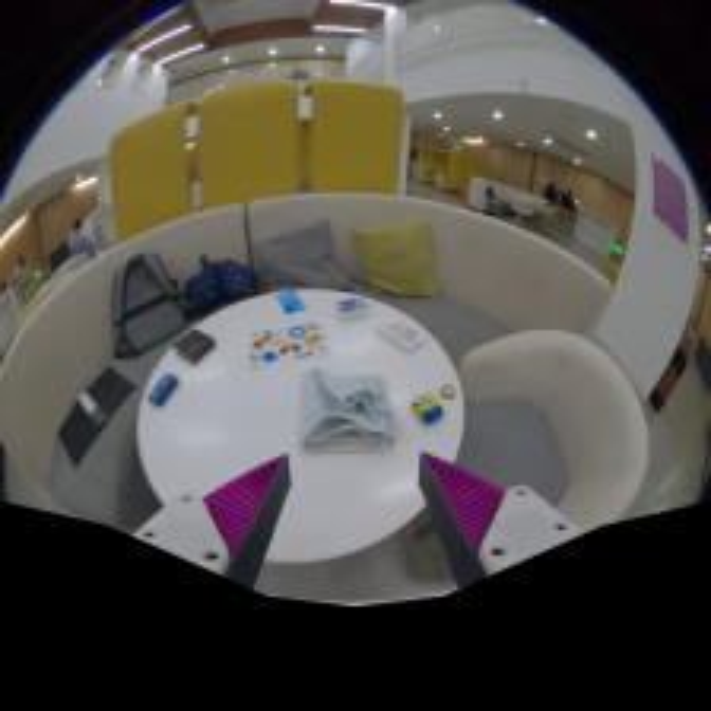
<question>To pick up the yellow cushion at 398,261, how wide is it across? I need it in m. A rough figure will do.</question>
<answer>0.4</answer>
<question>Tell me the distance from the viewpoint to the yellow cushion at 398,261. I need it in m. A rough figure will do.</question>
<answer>1.3</answer>
